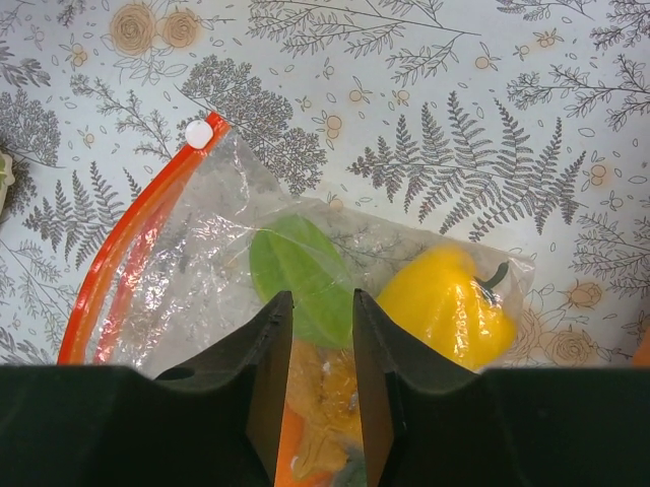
(1) Tell me the distance between the surface at 383,169 and the surface at 100,212.
Solution: 23.3 cm
(2) At what distance from the camera does the surface at 548,94 appear?
Solution: 26.3 cm
(3) At what distance from the camera does the surface at 531,153 appear?
Solution: 26.8 cm
(4) At what distance from the camera does the surface at 383,169 appear?
Solution: 28.6 cm
(5) Please report the distance between the lens and the surface at 7,131.
Solution: 33.7 cm
(6) Camera distance of the surface at 607,38?
Solution: 25.4 cm
